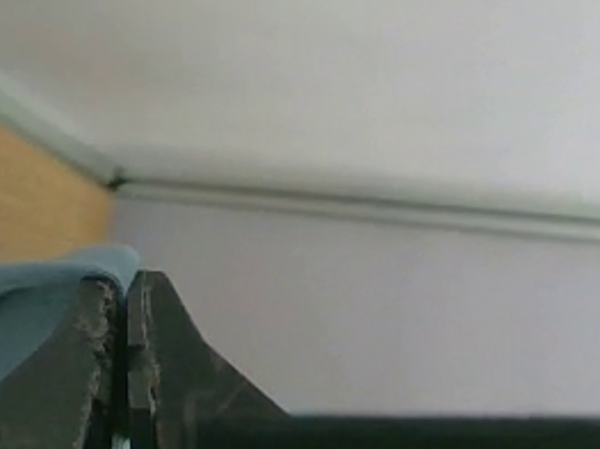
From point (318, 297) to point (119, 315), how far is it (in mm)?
818

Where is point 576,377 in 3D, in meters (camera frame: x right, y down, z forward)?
(0.242, 0.136, 0.861)

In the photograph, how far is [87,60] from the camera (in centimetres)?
64.7

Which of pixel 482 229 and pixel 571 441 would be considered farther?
pixel 482 229

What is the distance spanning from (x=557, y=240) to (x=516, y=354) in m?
0.113

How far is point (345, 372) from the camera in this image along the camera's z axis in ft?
2.984

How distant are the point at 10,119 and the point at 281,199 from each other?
312 millimetres

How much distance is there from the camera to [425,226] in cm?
91.9

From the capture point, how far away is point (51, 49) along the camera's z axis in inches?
24.76

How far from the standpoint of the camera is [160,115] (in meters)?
0.755

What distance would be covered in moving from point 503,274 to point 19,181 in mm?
462

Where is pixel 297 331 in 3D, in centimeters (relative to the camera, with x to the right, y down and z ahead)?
(-0.5, 10.8, 93.0)

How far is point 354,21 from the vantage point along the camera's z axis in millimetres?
532

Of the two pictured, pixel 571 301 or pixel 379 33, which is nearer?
pixel 379 33

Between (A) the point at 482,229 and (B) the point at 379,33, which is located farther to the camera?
(A) the point at 482,229

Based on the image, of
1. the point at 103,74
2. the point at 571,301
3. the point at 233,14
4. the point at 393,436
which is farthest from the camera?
the point at 571,301

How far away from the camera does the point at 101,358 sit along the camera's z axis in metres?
0.100

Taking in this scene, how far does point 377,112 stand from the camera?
68.2 cm

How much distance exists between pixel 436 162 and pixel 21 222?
1.205 feet

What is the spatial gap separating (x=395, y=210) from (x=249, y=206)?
0.505ft

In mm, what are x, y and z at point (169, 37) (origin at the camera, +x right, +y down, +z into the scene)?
(-86, -124, 584)

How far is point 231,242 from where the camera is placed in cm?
96.6

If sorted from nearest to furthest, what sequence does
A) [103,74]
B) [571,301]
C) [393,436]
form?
[393,436] → [103,74] → [571,301]
